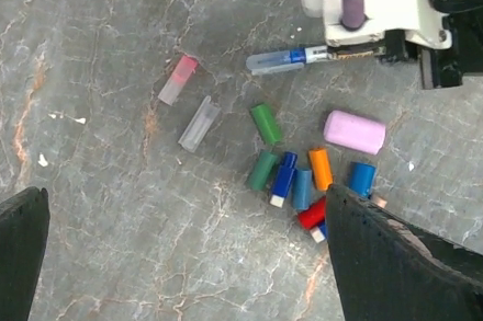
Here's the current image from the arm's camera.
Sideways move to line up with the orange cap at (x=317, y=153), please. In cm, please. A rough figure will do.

10 centimeters right.

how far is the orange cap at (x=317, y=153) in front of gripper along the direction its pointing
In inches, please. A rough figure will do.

5 inches along the approach axis.

